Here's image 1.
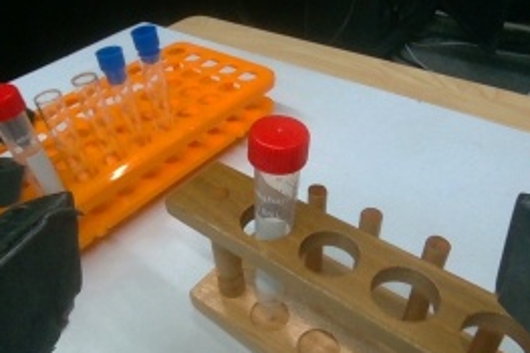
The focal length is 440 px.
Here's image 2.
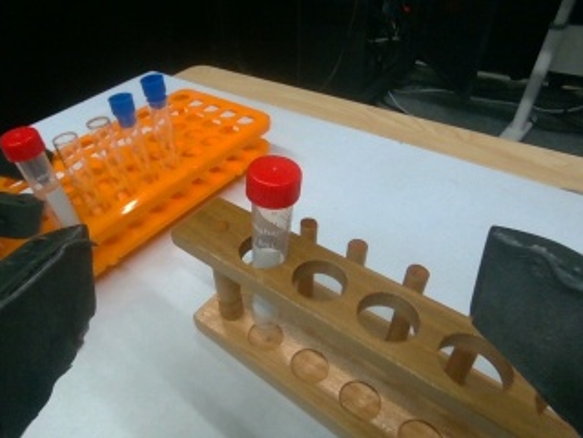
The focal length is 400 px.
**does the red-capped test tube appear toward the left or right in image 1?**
left

